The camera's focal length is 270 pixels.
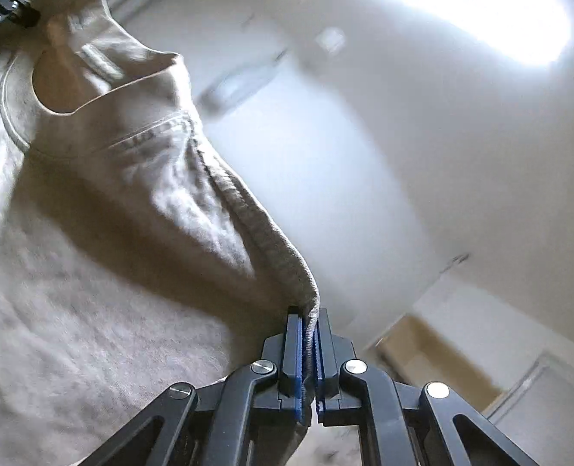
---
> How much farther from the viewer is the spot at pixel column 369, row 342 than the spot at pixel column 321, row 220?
0.19 m
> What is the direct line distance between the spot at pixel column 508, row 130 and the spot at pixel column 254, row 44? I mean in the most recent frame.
1.09 m
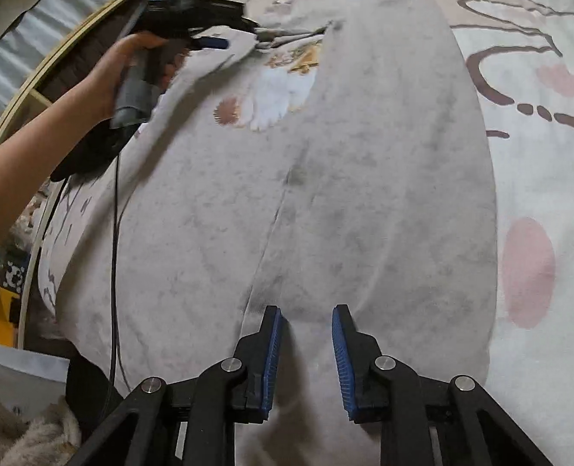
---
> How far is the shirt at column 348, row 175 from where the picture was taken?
0.13 m
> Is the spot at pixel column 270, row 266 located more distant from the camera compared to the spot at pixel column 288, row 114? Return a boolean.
false
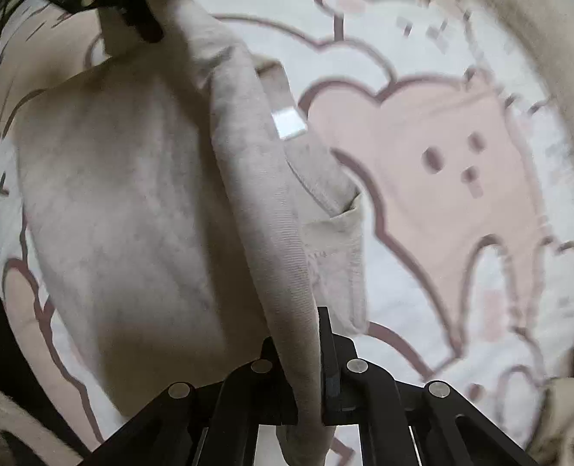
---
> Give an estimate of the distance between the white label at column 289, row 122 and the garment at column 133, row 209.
0.13 m
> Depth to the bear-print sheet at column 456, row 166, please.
0.22 m
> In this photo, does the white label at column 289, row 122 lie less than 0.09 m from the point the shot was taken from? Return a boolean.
false
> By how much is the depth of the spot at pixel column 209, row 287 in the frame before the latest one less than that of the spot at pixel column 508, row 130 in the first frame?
0.35 m
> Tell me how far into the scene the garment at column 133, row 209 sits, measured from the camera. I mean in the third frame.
0.17 m
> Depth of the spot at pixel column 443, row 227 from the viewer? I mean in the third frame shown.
0.21 m
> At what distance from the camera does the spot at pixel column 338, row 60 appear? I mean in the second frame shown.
0.18 m
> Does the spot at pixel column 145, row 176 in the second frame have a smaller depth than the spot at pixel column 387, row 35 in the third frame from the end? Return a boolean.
true
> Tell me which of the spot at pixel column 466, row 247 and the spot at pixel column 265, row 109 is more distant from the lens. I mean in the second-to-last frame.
the spot at pixel column 265, row 109
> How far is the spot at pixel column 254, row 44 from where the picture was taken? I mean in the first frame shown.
1.01 m
